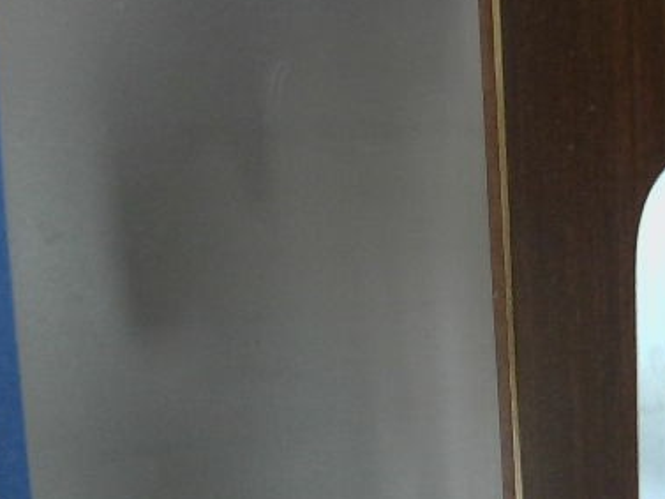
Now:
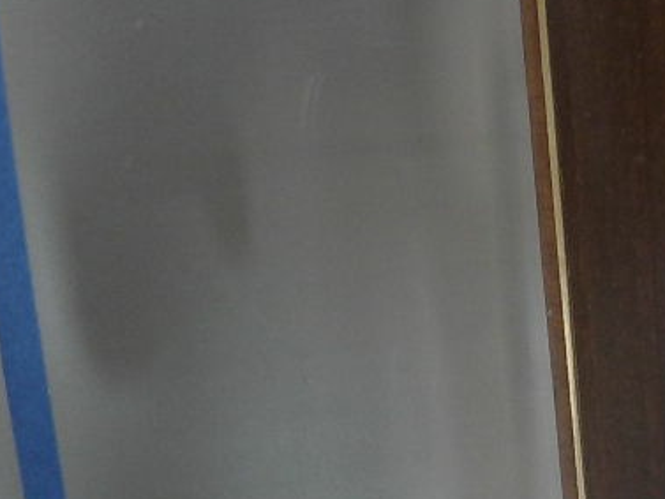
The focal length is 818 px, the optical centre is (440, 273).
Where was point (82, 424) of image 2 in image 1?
[46, 370]
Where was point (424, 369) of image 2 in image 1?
[372, 342]
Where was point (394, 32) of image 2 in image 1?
[357, 27]
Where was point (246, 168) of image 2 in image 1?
[212, 143]
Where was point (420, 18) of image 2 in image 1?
[383, 15]
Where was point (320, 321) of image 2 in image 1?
[275, 290]
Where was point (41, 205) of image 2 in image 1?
[20, 164]
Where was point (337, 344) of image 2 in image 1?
[291, 313]
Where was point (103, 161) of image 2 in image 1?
[80, 128]
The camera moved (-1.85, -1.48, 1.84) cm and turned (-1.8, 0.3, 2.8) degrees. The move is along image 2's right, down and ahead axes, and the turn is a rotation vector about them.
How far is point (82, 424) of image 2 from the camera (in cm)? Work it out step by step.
Match in image 1: (46, 370)
Lens distortion: small
Corrected for the turn = (46, 370) rotated by (1.8, -0.3, -2.8) degrees = (47, 363)
Disparity in y = 363 - 424 = -61 px
Pixels from centre = 363 - 273 = 90 px
Depth = (focal length × move down - pixels from centre × move ahead) / disparity = (818 × (-1.48) - 90 × 1.84) / (-61) = (-1210.64 - 165.6) / (-61) = -1376.24 / (-61) = 22.6 cm
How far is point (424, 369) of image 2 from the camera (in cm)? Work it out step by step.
Match in image 1: (372, 342)
Lens distortion: small
Corrected for the turn = (372, 342) rotated by (1.8, -0.3, -2.8) degrees = (371, 320)
Disparity in x = 371 - 424 = -53 px
Pixels from centre = 371 - 440 = -69 px
Depth = (focal length × move right - pixels from centre × move ahead) / disparity = (818 × (-1.85) - (-69) × 1.84) / (-53) = (-1513.3 - (-126.96)) / (-53) = -1386.34 / (-53) = 26.2 cm
